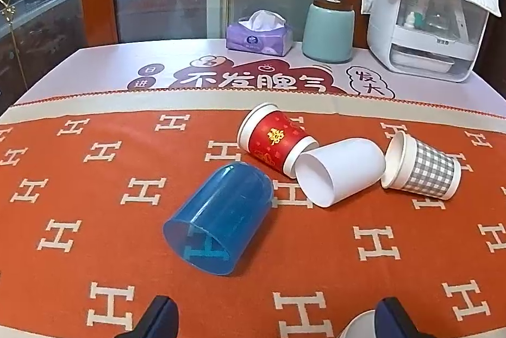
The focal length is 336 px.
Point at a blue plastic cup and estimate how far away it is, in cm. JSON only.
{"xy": [219, 221], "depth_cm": 27.9}
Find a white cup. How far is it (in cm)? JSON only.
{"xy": [341, 178], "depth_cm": 34.6}
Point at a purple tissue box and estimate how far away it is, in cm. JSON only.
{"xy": [259, 38], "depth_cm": 67.1}
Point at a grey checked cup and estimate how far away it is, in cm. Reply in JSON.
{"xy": [423, 169], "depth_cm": 36.2}
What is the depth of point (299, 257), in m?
0.329
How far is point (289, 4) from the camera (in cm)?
77.0
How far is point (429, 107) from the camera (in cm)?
58.8
